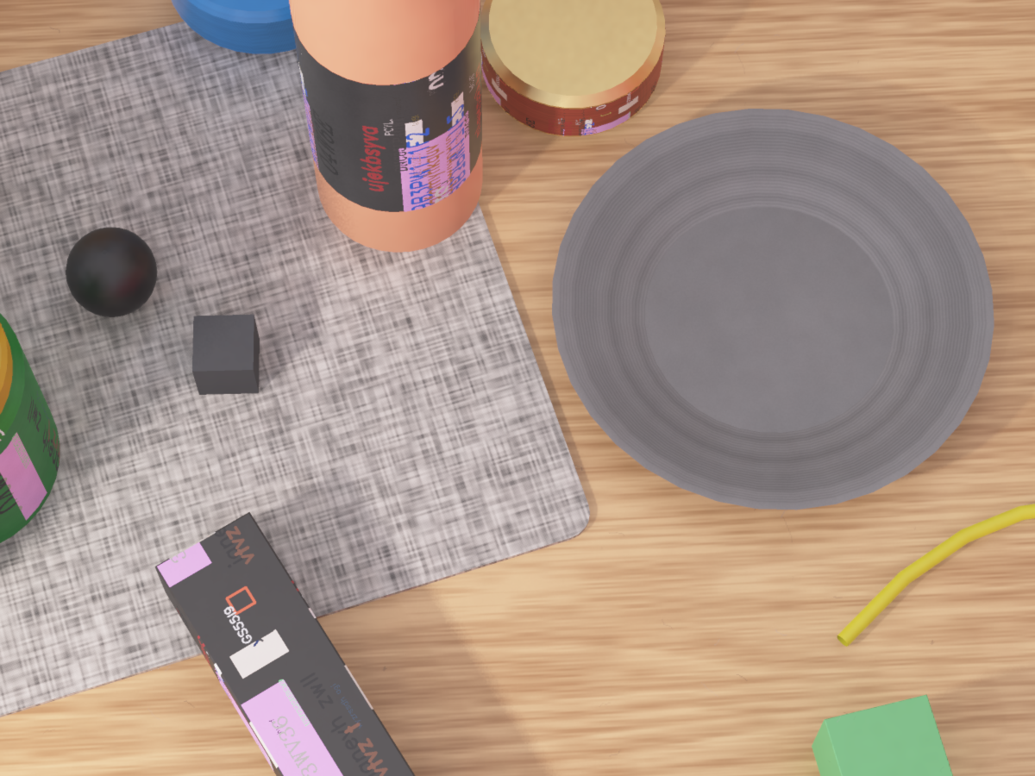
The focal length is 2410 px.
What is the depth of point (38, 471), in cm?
101.2
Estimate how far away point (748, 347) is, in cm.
107.1
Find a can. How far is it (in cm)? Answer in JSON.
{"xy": [572, 61], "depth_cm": 109.2}
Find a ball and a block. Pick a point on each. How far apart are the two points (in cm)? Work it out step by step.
Ball: pixel (111, 272), depth: about 104.3 cm
Block: pixel (226, 354), depth: about 104.1 cm
Gap across the image: about 6.1 cm
Depth gap = 104.3 - 104.1 = 0.2 cm
Total distance = sqrt(gap across the image^2 + depth gap^2) = sqrt(6.1^2 + 0.2^2) = 6.1 cm
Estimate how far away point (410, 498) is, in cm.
104.4
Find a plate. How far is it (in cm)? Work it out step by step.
Location: (773, 309)
Opposite edges: (552, 309), (993, 309)
Size in the image = 993 - 552 = 441 px
True size: about 19.4 cm
Depth = focal length * true size / size in the image = 2410 * 19.4 / 441 = 106.0 cm
